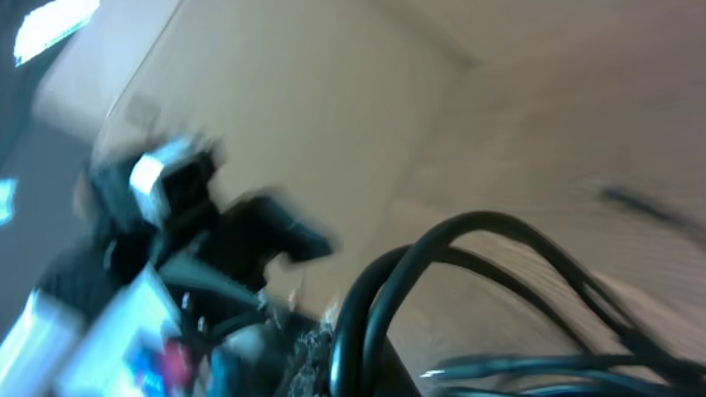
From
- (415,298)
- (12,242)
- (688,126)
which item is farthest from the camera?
(12,242)

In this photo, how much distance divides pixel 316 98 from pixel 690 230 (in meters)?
0.805

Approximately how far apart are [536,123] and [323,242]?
0.458 meters

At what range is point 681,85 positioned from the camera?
0.401 meters

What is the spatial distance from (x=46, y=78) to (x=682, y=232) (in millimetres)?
1079

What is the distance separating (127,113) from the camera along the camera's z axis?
0.898 meters

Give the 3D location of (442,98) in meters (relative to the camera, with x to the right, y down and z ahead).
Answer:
(0.235, -0.263, 1.074)

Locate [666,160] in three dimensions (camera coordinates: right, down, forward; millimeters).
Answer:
(293, -36, 376)

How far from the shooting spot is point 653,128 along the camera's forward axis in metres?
0.407

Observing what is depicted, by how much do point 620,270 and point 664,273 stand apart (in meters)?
0.040

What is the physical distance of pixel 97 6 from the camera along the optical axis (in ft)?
2.831

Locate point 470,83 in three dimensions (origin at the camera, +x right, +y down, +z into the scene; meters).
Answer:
(0.272, -0.267, 0.944)

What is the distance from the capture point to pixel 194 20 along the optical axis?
35.74 inches

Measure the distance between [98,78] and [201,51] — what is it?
21.8 centimetres

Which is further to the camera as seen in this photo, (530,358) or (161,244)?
(530,358)

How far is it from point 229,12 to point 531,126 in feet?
2.290

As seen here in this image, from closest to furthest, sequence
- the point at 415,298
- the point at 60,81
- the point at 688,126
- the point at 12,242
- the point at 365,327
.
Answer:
the point at 365,327
the point at 688,126
the point at 415,298
the point at 60,81
the point at 12,242

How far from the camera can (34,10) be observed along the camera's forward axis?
2.469 metres

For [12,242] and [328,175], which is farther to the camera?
[12,242]

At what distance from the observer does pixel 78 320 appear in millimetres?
345

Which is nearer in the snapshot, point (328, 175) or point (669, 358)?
point (669, 358)

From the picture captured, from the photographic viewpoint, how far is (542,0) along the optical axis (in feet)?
2.097

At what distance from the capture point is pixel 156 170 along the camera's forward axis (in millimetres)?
268
